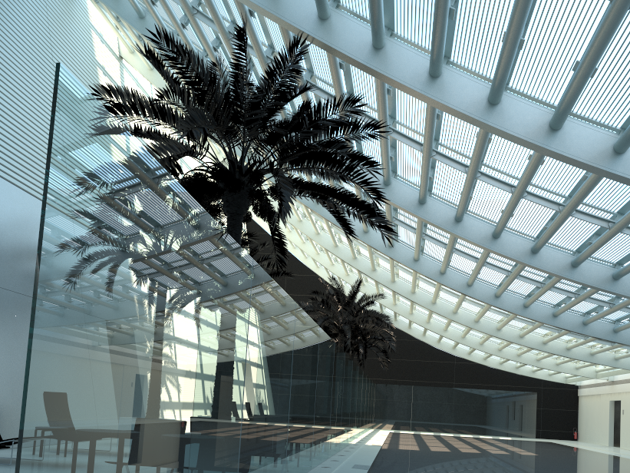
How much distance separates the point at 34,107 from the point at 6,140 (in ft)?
6.87

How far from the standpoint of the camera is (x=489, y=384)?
38.5m

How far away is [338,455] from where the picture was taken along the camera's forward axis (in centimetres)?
1564

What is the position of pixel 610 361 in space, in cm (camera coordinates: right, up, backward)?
(1186, -495, -2603)

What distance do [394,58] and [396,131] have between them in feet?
10.4

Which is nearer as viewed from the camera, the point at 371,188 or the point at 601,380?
the point at 371,188

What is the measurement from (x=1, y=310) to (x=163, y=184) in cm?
1090

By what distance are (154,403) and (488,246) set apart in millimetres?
12490

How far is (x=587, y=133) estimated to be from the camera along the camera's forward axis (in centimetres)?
977

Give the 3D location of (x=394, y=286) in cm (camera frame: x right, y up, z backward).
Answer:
(331, -210, -2793)

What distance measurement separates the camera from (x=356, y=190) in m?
18.3

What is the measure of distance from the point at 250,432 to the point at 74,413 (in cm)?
394

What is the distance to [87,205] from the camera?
343 cm

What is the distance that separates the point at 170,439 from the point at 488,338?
27.1 metres

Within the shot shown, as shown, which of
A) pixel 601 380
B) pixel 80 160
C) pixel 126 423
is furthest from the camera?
pixel 601 380

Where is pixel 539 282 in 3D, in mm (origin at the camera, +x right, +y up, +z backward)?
(6211, -1275, -18375)

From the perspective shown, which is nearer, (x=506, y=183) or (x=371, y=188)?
(x=371, y=188)

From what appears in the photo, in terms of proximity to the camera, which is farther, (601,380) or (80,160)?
(601,380)

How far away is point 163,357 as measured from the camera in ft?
14.5

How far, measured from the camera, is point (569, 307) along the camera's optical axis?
19081mm

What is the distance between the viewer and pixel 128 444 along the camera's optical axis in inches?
152

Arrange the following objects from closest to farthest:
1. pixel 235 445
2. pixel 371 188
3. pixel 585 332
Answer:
pixel 235 445
pixel 371 188
pixel 585 332

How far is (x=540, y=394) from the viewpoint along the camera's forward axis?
38.0 metres
